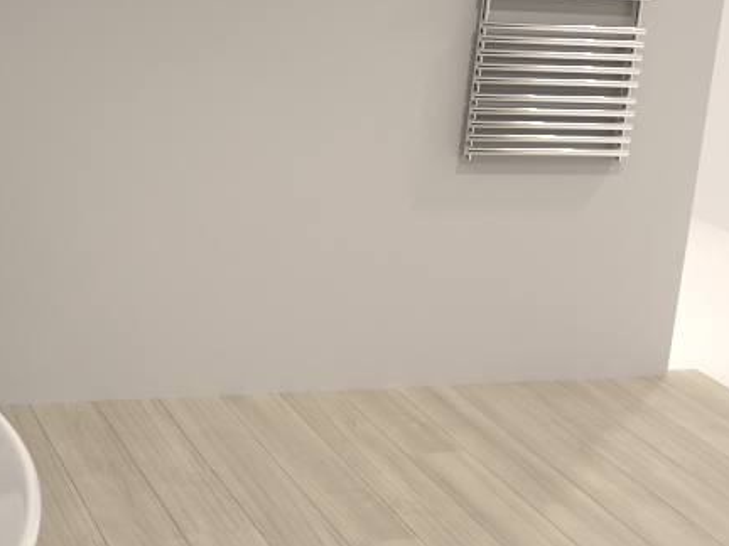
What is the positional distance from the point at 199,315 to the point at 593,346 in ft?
3.74

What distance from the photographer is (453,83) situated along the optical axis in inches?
148

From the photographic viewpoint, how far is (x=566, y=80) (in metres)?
3.85

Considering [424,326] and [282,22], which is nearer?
[282,22]

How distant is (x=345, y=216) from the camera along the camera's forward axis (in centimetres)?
375

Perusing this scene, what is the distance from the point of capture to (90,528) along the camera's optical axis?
2995 mm

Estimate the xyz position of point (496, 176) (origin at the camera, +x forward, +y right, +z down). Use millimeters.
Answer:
(3900, 336, -251)

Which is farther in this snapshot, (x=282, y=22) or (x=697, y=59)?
(x=697, y=59)

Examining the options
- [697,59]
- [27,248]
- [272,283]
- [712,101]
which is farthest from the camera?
[712,101]

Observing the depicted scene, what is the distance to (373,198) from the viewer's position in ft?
12.4

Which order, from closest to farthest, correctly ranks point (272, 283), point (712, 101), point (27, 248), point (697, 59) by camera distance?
1. point (27, 248)
2. point (272, 283)
3. point (697, 59)
4. point (712, 101)

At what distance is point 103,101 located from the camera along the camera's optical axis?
11.1 ft

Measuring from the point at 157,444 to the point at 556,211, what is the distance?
1256 mm

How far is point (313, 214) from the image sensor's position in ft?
12.2

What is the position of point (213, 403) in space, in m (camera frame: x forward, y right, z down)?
(3.70, -0.37, 0.32)

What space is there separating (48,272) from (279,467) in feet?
2.29

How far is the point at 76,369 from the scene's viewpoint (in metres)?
3.57

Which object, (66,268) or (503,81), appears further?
(503,81)

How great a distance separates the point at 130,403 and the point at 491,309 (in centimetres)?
100

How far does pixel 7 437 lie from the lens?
0.79 meters

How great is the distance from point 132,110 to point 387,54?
658mm

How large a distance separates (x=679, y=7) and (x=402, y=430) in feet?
4.34

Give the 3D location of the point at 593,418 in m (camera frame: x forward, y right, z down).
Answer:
(3.93, 0.57, 0.36)
